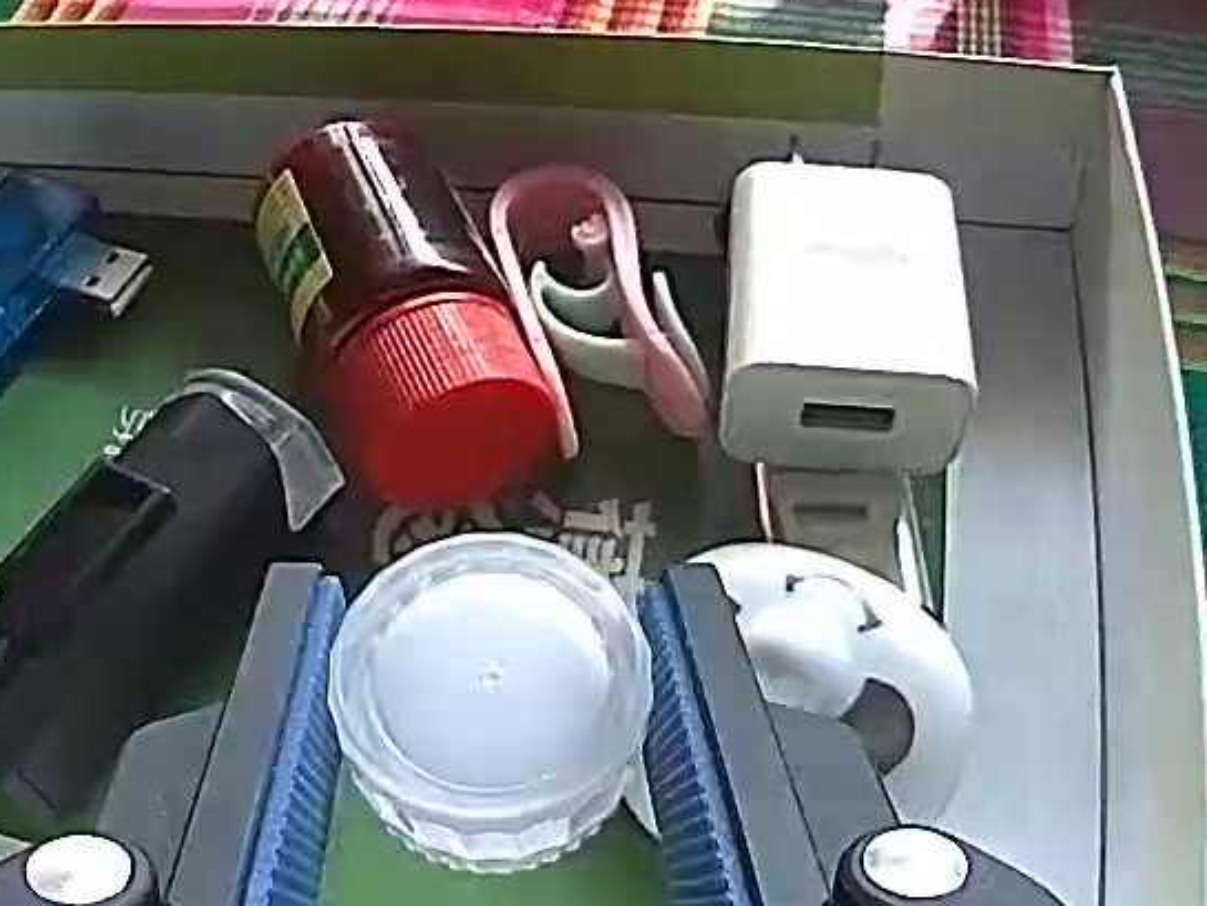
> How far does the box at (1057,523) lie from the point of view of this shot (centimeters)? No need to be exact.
~18 centimeters
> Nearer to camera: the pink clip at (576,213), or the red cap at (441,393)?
the red cap
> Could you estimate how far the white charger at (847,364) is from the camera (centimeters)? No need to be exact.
~17 centimeters
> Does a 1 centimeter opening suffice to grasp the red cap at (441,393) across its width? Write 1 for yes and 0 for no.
0
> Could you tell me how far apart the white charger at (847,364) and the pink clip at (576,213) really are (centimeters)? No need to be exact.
~6 centimeters
